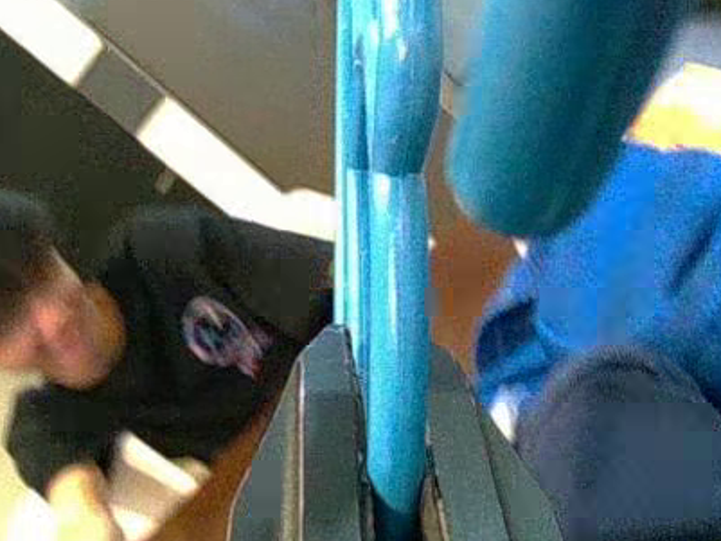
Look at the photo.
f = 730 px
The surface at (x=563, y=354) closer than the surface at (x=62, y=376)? Yes.
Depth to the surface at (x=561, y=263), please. 11.4 inches.
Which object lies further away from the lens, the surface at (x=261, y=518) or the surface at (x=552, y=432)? The surface at (x=552, y=432).
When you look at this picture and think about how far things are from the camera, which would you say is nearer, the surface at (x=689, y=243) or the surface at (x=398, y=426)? The surface at (x=398, y=426).
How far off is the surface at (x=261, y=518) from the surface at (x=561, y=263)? 9.3 inches.
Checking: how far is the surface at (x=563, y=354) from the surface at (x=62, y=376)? 28.4 inches.
